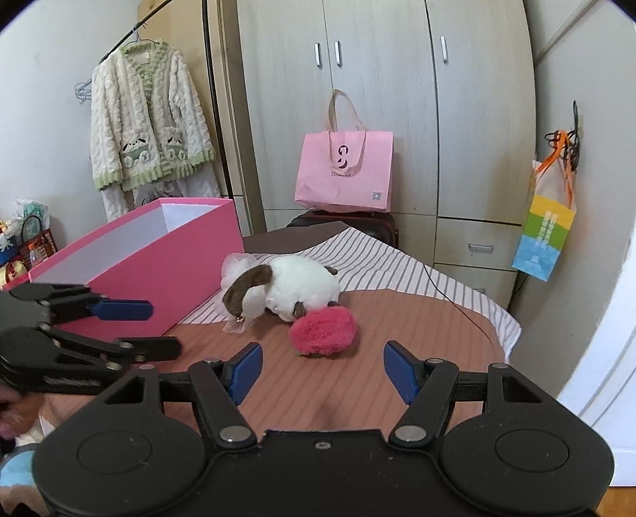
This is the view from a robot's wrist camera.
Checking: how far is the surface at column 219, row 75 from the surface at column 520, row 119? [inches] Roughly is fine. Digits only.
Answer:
48
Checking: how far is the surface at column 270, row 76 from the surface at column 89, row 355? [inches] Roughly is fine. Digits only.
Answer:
44
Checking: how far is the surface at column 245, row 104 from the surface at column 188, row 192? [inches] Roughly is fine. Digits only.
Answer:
20
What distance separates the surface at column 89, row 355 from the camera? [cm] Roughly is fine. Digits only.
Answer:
12
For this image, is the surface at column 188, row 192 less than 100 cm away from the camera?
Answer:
No.
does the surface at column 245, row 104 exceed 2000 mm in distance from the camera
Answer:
No.
